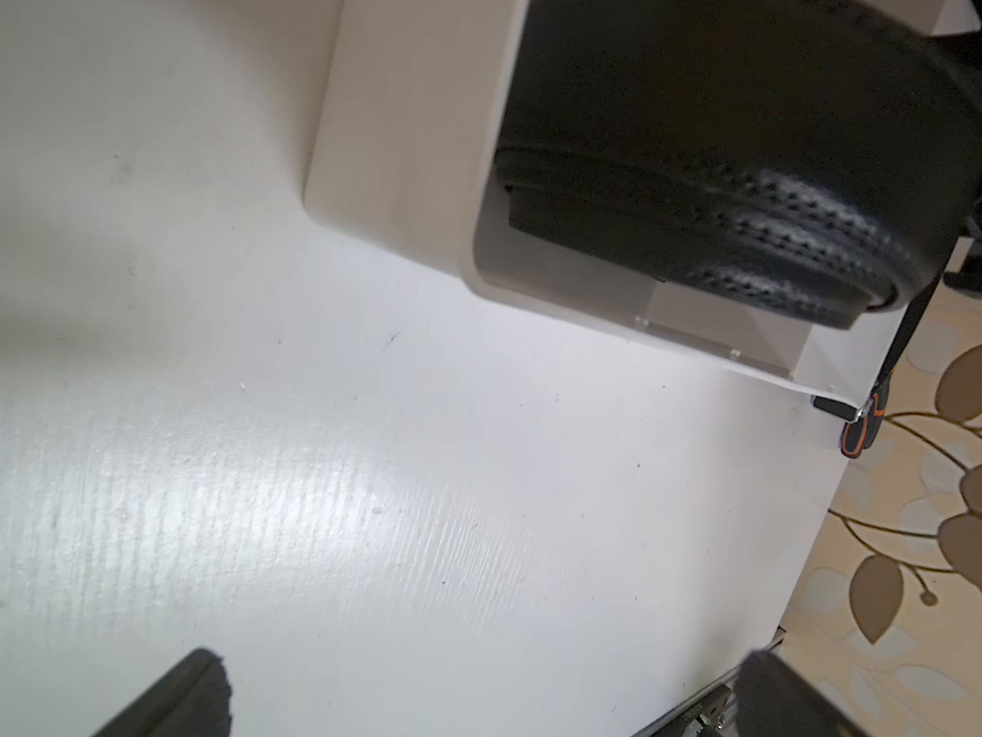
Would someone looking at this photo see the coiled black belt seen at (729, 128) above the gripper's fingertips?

Yes.

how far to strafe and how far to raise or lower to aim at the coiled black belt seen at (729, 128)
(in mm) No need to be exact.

Right: 44 millimetres, up: 85 millimetres.

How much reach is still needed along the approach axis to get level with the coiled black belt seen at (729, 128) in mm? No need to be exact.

Roughly 39 millimetres.

